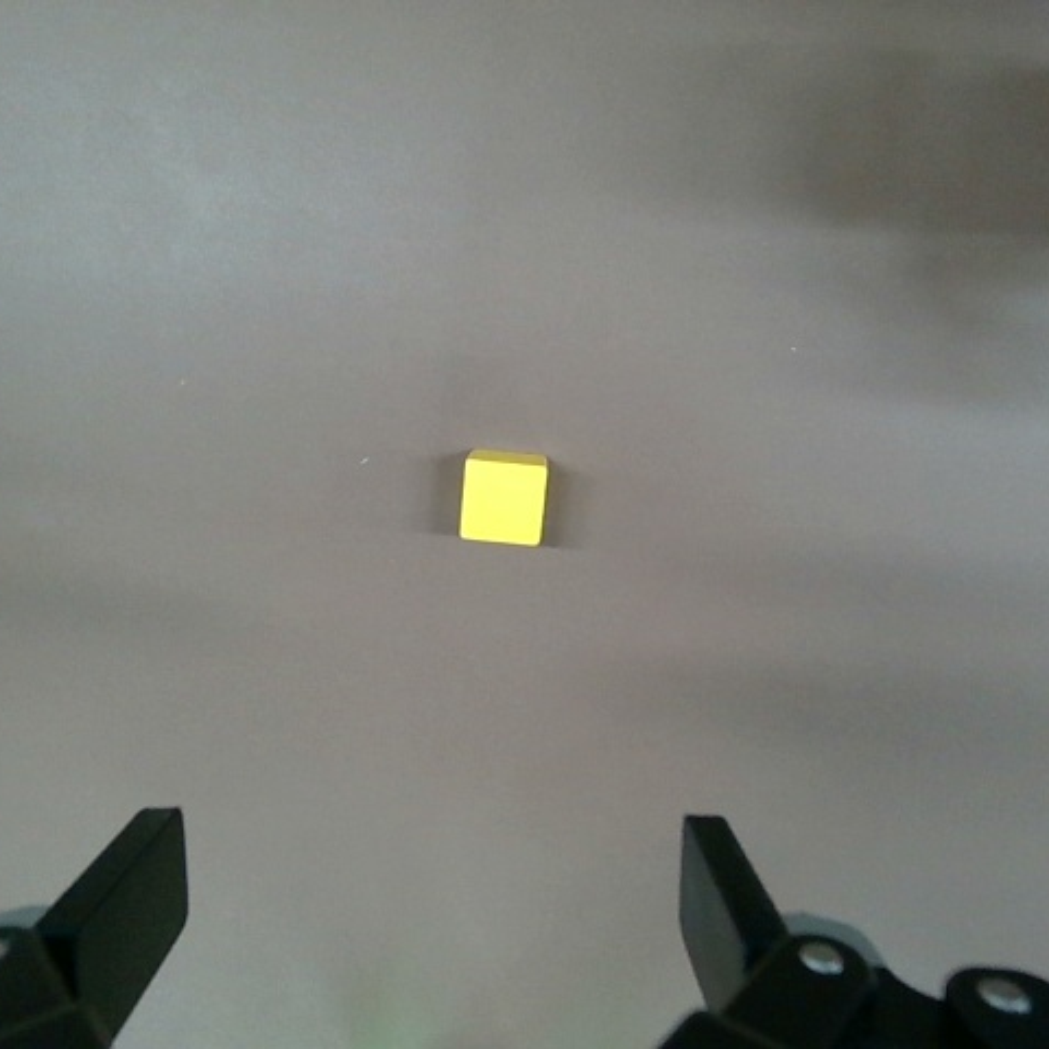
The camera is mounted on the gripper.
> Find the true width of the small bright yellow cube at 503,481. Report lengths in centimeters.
4.9
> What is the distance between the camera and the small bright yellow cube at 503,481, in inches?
20.2
